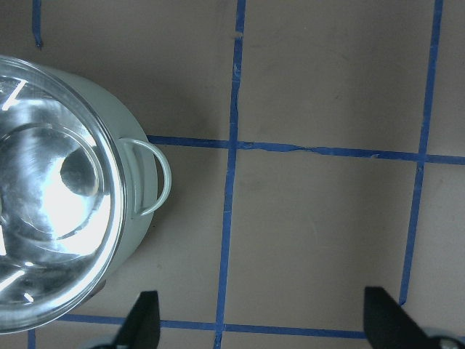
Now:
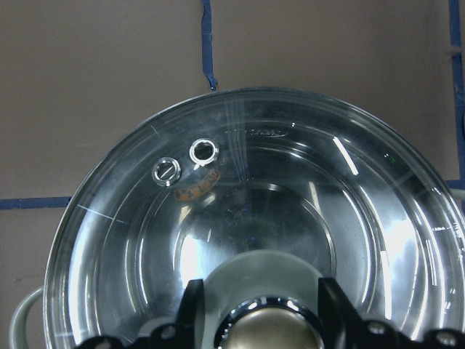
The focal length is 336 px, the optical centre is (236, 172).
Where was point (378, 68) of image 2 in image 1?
[172, 44]
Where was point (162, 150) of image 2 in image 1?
out of view
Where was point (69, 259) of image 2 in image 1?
out of view
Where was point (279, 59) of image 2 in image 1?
[93, 27]
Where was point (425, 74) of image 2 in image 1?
[210, 53]
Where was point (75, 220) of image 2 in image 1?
out of view
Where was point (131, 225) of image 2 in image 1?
out of view
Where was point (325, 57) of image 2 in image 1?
[131, 29]
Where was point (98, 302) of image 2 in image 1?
out of view
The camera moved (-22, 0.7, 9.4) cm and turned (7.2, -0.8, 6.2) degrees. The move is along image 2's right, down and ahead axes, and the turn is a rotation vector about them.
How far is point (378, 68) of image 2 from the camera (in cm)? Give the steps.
Same point in image 1: (172, 44)
Lens distortion: small
With the camera's turn undone = (172, 44) rotated by (-7.2, 0.8, -6.2) degrees = (168, 98)
Disparity in x = 168 − 378 = -210 px
Pixels from centre = 168 − 236 = -68 px
Depth = (focal length × move right − pixels from centre × move ahead) / disparity = (336 × (-22) − (-68) × 9.4) / (-210) = (-7392 − (-639.2)) / (-210) = -6752.8 / (-210) = 32.2 cm
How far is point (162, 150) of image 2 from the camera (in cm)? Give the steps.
Same point in image 1: out of view, so can't triangulate
Estimated depth ≈ 21.2 cm
